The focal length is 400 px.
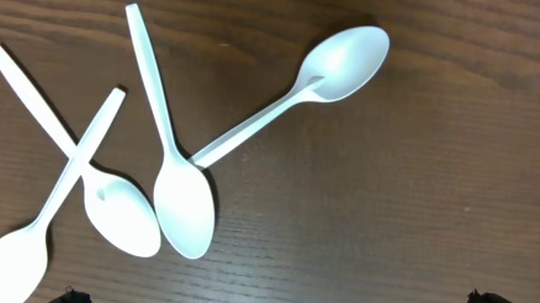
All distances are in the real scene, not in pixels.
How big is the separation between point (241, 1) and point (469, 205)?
0.202 m

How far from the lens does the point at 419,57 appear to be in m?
0.265

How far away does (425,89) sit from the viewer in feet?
0.867

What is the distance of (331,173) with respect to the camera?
0.862ft

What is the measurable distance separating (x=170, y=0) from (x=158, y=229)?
149mm

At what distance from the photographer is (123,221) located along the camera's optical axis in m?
0.258

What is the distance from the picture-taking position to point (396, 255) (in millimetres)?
261

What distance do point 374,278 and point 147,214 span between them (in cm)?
15.5

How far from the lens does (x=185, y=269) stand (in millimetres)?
262

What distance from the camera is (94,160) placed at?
0.864 ft

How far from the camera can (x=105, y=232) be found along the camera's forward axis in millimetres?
258

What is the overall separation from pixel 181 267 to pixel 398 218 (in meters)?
0.147

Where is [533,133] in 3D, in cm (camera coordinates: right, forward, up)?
(17.6, 26.3, 1.2)

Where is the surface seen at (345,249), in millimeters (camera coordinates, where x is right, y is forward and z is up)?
(50, 262, -65)

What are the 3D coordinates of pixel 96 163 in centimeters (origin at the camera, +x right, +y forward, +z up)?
(-11.3, 26.3, -0.8)

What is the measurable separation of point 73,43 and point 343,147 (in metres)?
0.189

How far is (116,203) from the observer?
0.258 meters

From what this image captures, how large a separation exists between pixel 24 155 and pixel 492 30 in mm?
319
